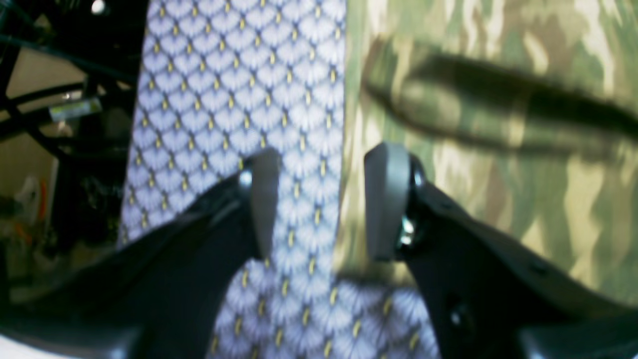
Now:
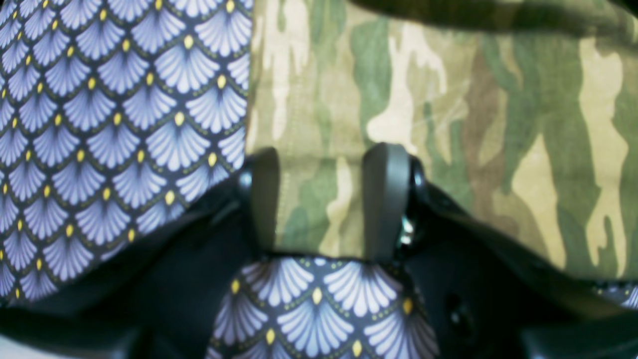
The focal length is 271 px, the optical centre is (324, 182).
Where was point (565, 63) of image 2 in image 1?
[559, 186]
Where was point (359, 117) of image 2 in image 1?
hidden
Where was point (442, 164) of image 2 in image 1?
hidden
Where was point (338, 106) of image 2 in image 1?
hidden
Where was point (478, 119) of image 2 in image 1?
[498, 218]
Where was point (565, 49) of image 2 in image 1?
[559, 177]
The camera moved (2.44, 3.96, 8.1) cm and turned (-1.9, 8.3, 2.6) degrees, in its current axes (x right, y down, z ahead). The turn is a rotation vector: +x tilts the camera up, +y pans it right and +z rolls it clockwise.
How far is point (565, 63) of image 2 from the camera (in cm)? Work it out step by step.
Same point in image 1: (559, 186)
Lens distortion: small
Corrected for the turn = (559, 186) rotated by (1.9, -8.3, -2.6) degrees = (497, 168)
Parallax in y = 168 - 63 = 105 px
Pixels from centre = 168 - 182 = -14 px
Depth = (focal length · move down - pixels from centre · move ahead) / parallax = (271 · 3.96 - (-14) · 8.1) / 105 = (1073.16 - (-113.4)) / 105 = 1186.56 / 105 = 11.3 cm
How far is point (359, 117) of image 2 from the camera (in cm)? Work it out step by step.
Same point in image 1: hidden, so can't triangulate
Estimated depth ≈ 11.7 cm
